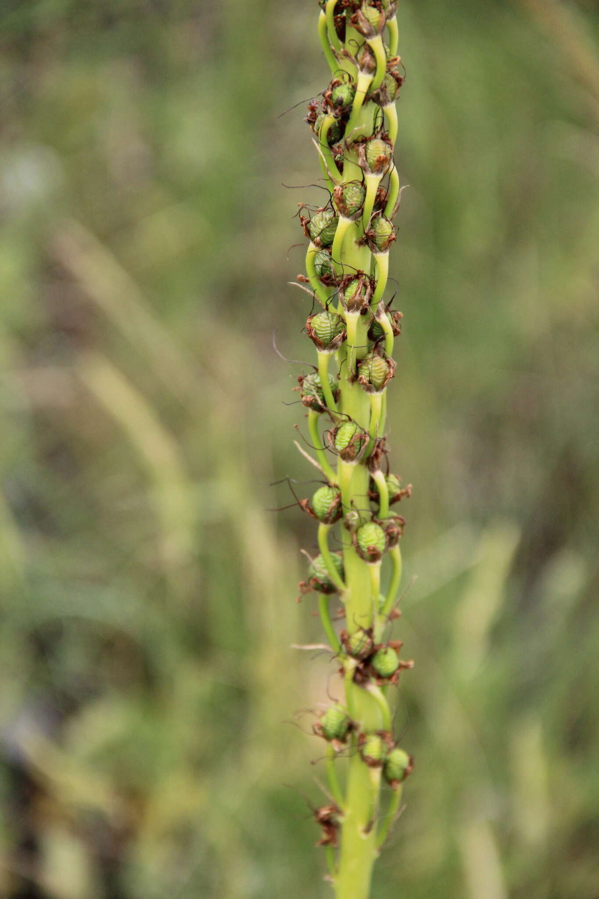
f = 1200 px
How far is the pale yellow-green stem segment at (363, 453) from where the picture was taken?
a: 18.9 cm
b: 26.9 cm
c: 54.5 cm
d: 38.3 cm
b
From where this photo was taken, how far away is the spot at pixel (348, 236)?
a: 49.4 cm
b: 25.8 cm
b
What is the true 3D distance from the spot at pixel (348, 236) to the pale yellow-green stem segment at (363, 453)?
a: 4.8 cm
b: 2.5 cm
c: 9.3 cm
a
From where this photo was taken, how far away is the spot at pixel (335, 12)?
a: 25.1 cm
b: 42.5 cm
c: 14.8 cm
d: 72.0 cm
a
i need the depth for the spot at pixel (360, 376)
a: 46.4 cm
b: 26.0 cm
b
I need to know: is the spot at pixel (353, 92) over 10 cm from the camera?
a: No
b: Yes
b
